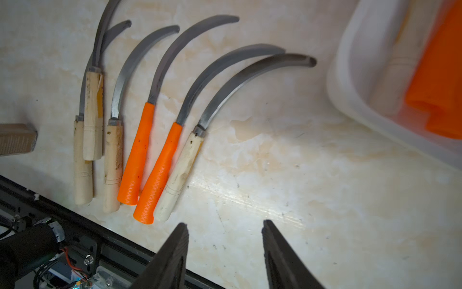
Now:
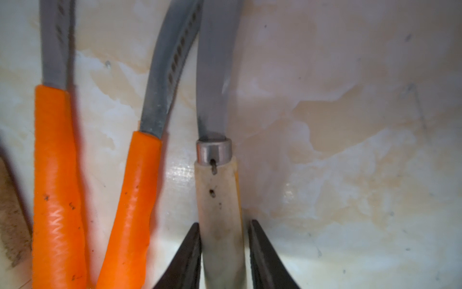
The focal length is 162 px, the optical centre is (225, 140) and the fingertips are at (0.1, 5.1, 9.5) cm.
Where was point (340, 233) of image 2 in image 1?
[246, 177]
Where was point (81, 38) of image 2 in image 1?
[163, 89]
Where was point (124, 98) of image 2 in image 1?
[172, 110]
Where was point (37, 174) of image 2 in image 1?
[137, 132]
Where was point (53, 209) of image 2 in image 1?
[140, 146]
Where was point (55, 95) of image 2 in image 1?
[151, 106]
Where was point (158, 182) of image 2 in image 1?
[177, 142]
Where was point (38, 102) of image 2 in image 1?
[145, 107]
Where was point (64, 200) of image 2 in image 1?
[143, 143]
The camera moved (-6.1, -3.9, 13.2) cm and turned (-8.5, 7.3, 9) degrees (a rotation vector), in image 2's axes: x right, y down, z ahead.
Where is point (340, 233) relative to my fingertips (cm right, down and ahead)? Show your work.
In image 1: (246, 177)
Lens distortion: small
Corrected for the turn = (246, 177) rotated by (8.5, -7.3, -9) degrees = (229, 150)
Disparity in x = 229 - 340 = -111 px
Pixels from centre = 229 - 225 = 4 px
Depth = (focal length * move right - pixels from centre * move ahead) / disparity = (162 * (-6.1) - 4 * 13.2) / (-111) = (-988.2 - 52.8) / (-111) = -1041 / (-111) = 9.4 cm
Right of the camera ~ 6.7 cm
Down from the camera ~ 5.1 cm
From the fingertips = (right, down, depth) - fingertips = (6.7, 5.1, 9.4) - (0.1, 5.1, 9.5) = (6.6, 0.0, -0.1) cm
If I closed now, would that point be between the fingertips? no
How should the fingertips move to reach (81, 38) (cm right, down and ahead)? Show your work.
In image 1: (163, 89)
Lens distortion: small
Corrected for the turn = (163, 89) rotated by (8.5, -7.3, -9) degrees = (123, 70)
Disparity in x = 123 - 81 = 42 px
Pixels from centre = 123 - 225 = -102 px
Depth = (focal length * move right - pixels from centre * move ahead) / disparity = (162 * (-6.1) - (-102) * 13.2) / 42 = (-988.2 - (-1346.4)) / 42 = 358.2 / 42 = 8.5 cm
Right of the camera ~ -7.6 cm
Down from the camera ~ -4.9 cm
From the fingertips = (right, down, depth) - fingertips = (-7.6, -4.9, 8.5) - (0.1, 5.1, 9.5) = (-7.7, -10.0, -1.0) cm
If I closed now, would that point be between the fingertips? no
